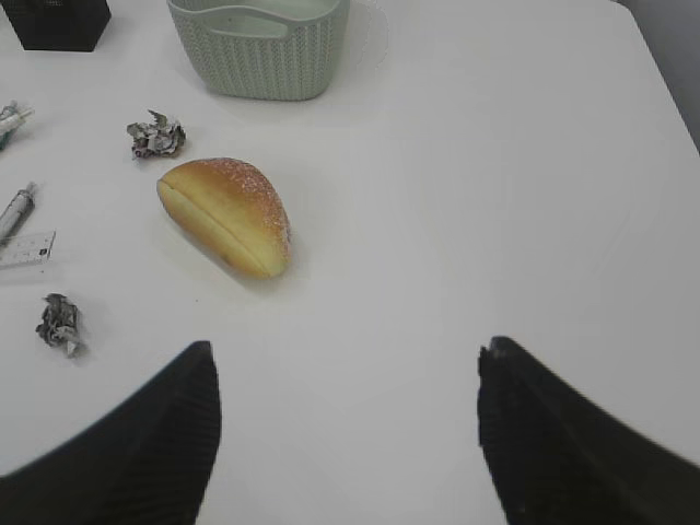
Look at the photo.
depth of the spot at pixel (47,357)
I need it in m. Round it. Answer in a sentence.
The spot at pixel (47,357) sits 0.36 m from the camera.
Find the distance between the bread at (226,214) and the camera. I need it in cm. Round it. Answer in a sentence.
The bread at (226,214) lies at roughly 36 cm from the camera.
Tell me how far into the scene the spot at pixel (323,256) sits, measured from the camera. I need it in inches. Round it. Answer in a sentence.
From where the picture was taken, the spot at pixel (323,256) is about 16 in away.
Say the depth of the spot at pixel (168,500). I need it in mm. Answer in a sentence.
The camera is separated from the spot at pixel (168,500) by 88 mm.
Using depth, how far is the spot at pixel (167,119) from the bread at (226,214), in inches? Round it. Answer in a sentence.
Between the spot at pixel (167,119) and the bread at (226,214), the distance is 7 in.
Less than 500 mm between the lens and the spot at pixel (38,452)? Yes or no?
yes
